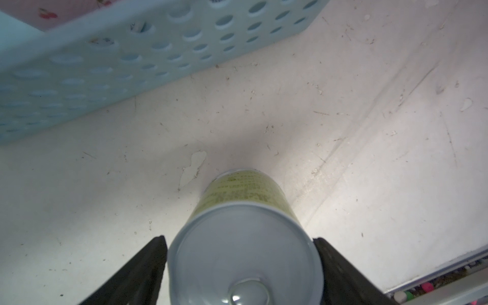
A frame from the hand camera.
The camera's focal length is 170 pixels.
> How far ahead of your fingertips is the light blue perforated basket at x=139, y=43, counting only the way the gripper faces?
Estimated 1.1 centimetres.
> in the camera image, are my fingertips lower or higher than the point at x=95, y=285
The fingertips are higher in the camera image.
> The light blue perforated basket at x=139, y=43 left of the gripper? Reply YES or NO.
YES
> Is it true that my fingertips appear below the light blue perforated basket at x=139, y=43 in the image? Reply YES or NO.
YES.
